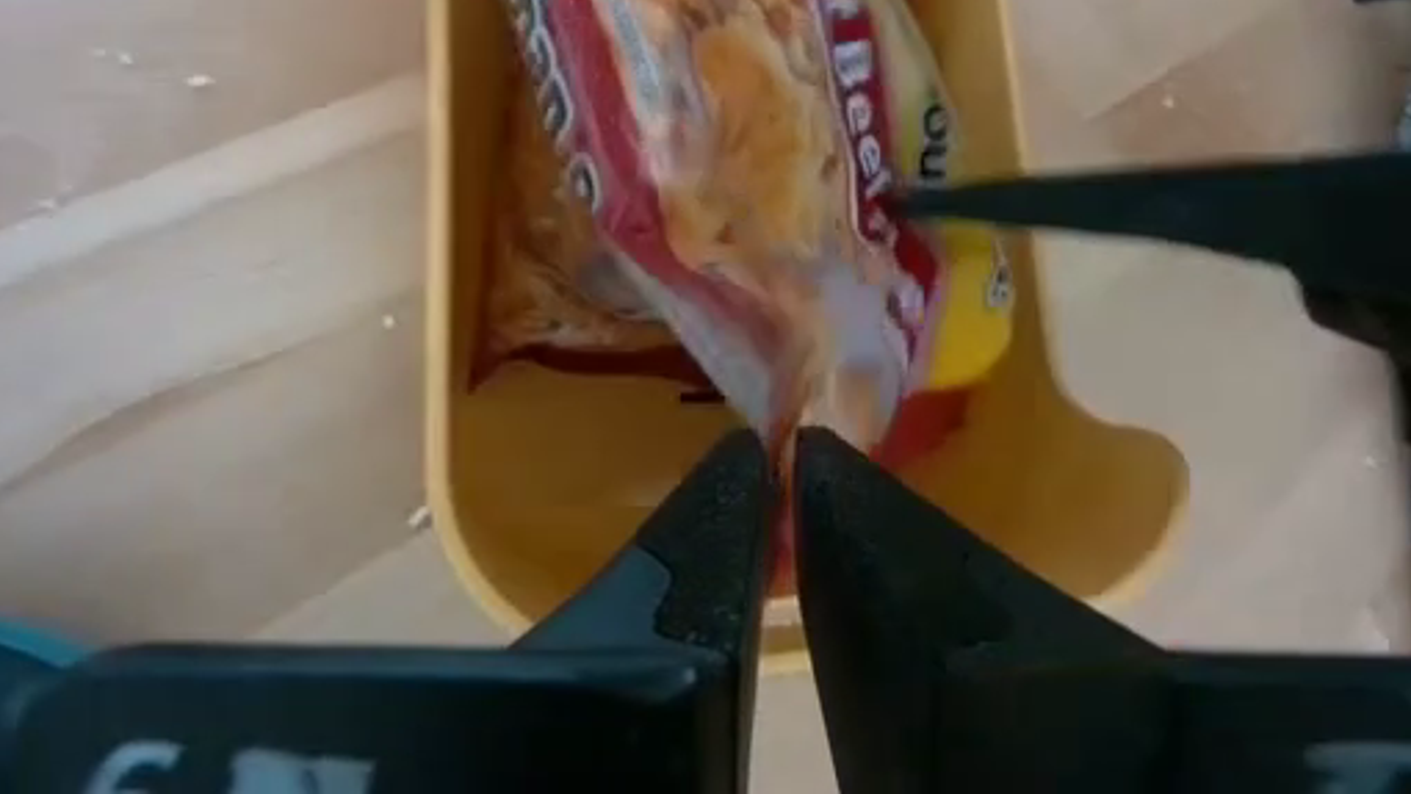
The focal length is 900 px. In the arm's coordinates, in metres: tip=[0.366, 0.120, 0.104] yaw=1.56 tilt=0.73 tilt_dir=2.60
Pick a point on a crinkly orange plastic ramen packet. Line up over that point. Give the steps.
Crinkly orange plastic ramen packet: pixel (740, 98)
Going straight down, the gripper lands at: (540, 502)
Error right in the image ≈ 0.001 m
Error up in the image ≈ 0.053 m
Image right, in the arm's axes = (cos(yaw), sin(yaw)) = (cos(1.56), sin(1.56)) = (0.011, 1.000)
Image up, in the arm's axes = (-sin(yaw), cos(yaw)) = (-1.000, 0.011)
Move = error right × image right + error up × image up = 0.001 × (0.011, 1.000) + 0.053 × (-1.000, 0.011) = (-0.053, 0.002) m
Target = tip + move = (0.366, 0.120) + (-0.053, 0.002) = (0.313, 0.122) m
Distance to move = √((-0.053)² + 0.002²) = 0.053 m
Lined up to begin with (within 0.02 m)? 0.053 ≥ 0.02, so no
